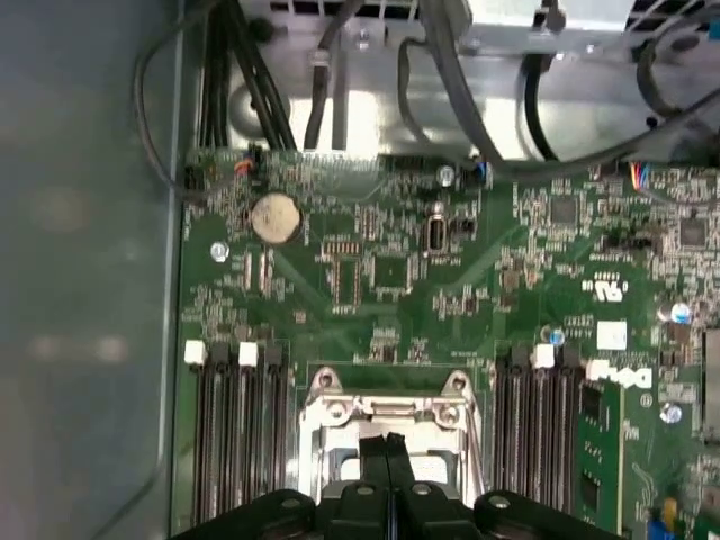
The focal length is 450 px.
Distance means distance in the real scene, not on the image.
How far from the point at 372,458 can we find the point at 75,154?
0.12 meters

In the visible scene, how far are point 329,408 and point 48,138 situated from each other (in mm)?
131

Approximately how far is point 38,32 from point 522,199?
0.565ft

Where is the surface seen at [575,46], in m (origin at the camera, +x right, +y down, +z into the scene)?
(0.059, -0.061, 0.119)

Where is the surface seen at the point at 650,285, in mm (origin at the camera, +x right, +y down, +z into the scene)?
(127, 5, 192)

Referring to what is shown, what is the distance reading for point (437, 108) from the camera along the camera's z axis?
20.5cm

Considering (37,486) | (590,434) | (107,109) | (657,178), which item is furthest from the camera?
(657,178)

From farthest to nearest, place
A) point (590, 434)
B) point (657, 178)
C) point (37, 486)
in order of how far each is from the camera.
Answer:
point (657, 178) > point (590, 434) > point (37, 486)

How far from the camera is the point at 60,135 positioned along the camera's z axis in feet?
0.37

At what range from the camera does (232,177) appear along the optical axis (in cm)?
18.6

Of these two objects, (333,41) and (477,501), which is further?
(333,41)

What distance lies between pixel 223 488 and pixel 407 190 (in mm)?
146

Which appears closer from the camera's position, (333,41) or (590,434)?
(590,434)

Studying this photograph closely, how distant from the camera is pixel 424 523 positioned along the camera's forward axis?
0.09m

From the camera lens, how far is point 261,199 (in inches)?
7.21

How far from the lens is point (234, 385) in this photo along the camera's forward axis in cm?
18.2

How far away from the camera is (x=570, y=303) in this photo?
0.626ft

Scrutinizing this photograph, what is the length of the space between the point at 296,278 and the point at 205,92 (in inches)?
3.81

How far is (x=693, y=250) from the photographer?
0.633 ft

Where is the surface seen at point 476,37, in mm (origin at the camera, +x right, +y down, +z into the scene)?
(31, -62, 117)

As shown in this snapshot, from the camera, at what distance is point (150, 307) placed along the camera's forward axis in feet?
0.55

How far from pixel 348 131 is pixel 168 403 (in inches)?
5.55

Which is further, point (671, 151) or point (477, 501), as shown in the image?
point (671, 151)
